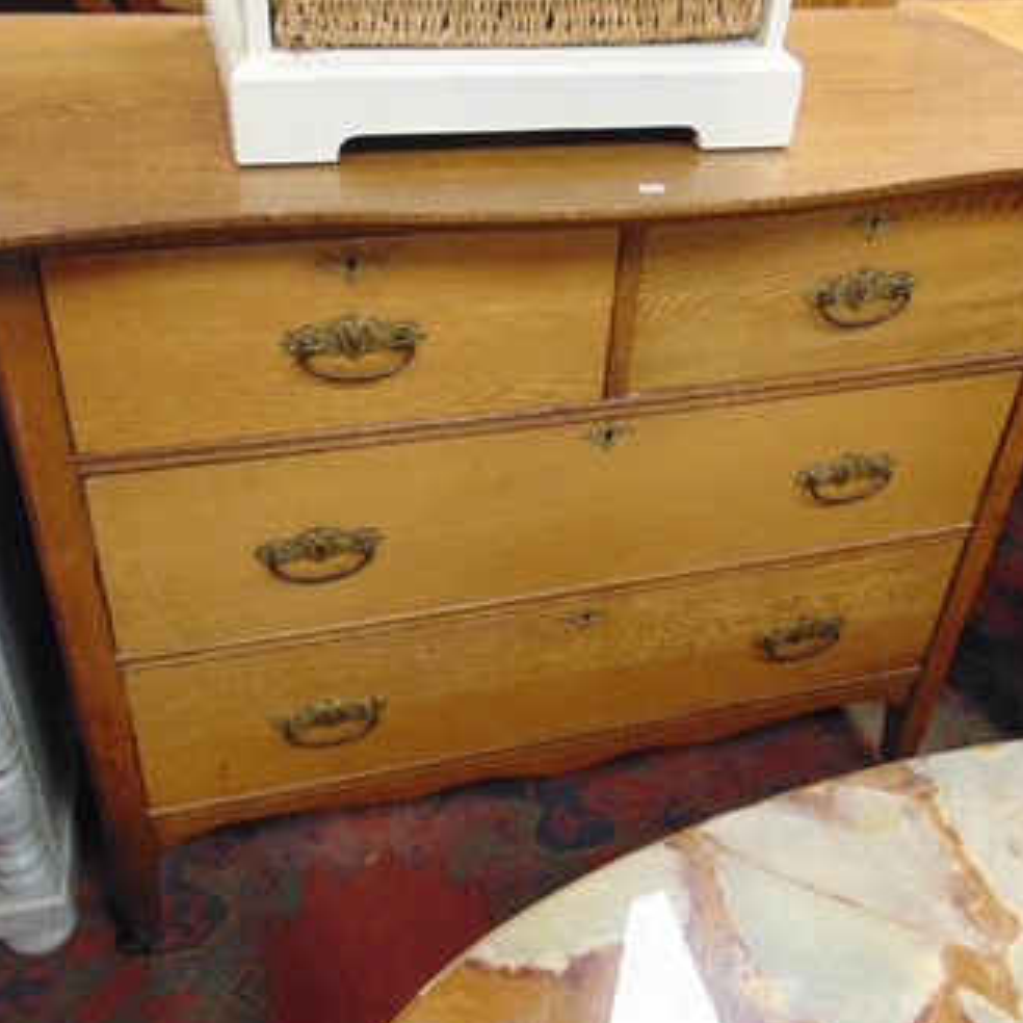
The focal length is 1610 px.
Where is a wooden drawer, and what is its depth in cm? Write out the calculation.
Position in the image: (531, 513)
Edge pixels: (107, 569), (993, 444)
Apparent size = sqrt((993 - 107)^2 + (569 - 444)^2) = 895 px
Physical size ≈ 81.9 cm
Distance from the camera = focal length * physical size / apparent size = 1610 * 81.9 / 895 = 147.3 cm
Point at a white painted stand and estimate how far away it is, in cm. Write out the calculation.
Position in the image: (488, 79)
Edge pixels: (219, 73), (799, 92)
Apparent size = sqrt((799 - 219)^2 + (92 - 73)^2) = 580 px
Physical size ≈ 45.9 cm
Distance from the camera = focal length * physical size / apparent size = 1610 * 45.9 / 580 = 127.4 cm
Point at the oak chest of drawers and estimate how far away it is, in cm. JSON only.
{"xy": [506, 403], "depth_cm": 138.0}
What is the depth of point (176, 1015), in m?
1.609
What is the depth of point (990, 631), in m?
2.166
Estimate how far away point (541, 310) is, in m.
1.333
